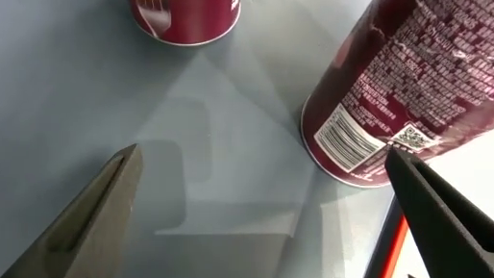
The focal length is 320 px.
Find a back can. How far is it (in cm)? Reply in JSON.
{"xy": [185, 16], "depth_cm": 15.0}
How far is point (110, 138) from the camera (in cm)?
15.1
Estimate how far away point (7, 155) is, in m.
0.144
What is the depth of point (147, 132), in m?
0.154
